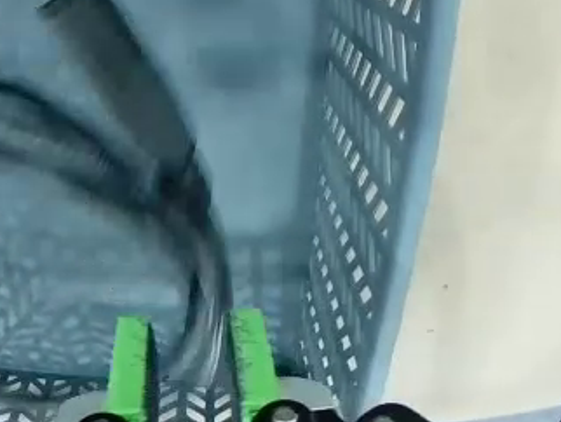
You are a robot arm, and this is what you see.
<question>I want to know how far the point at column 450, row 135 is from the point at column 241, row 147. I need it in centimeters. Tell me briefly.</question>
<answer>Around 10.9 cm.</answer>
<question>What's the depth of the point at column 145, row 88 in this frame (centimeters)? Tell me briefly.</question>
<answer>Close to 28.6 cm.</answer>
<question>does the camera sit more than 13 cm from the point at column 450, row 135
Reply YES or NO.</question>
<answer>YES</answer>
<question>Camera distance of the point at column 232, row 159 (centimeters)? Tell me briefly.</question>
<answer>That's 31.0 cm.</answer>
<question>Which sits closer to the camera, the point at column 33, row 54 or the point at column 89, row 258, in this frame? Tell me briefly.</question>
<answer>The point at column 33, row 54, by the look of it.</answer>
